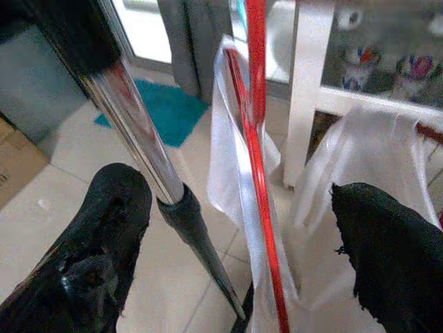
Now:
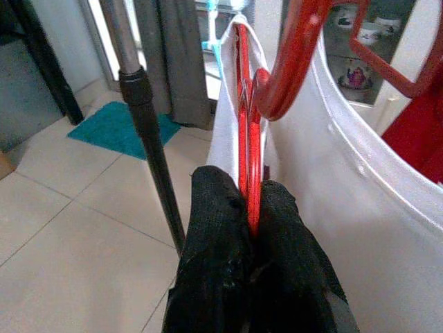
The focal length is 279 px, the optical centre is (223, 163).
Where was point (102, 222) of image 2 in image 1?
hidden
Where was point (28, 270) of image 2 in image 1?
hidden
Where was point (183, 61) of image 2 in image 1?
[210, 41]
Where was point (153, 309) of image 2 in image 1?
[196, 307]
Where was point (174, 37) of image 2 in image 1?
[199, 16]
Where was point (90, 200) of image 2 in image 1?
hidden
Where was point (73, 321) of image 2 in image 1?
[123, 317]
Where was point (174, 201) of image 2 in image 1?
[225, 274]
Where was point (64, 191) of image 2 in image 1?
hidden
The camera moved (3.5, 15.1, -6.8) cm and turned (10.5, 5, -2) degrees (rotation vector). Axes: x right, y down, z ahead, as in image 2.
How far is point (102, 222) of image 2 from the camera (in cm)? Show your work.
Same point in image 1: hidden, so can't triangulate
Estimated depth ≈ 99.3 cm
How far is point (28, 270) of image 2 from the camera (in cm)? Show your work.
Same point in image 1: hidden, so can't triangulate
Estimated depth ≈ 87.7 cm
